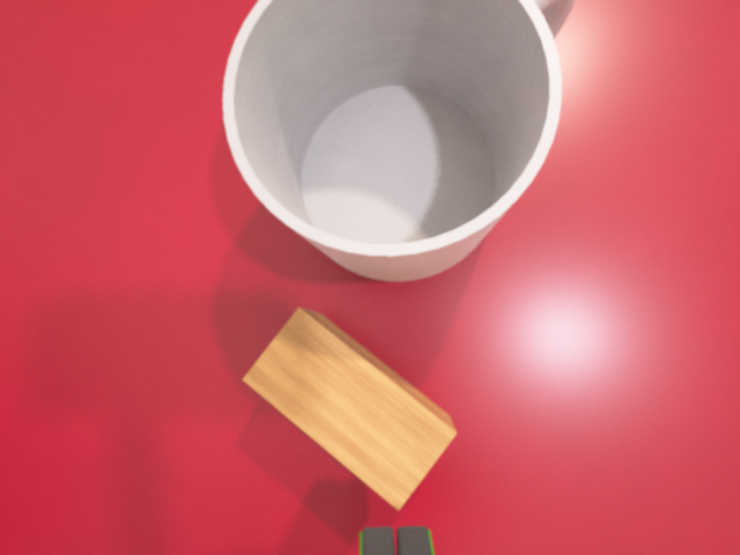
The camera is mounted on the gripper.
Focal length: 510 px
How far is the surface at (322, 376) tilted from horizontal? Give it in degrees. 0
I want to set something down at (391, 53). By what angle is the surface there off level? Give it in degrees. 88
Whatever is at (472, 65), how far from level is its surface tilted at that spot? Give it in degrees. 88
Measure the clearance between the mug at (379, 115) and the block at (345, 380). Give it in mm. 19
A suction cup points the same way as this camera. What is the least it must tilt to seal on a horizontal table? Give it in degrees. 8
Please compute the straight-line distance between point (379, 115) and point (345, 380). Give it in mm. 107
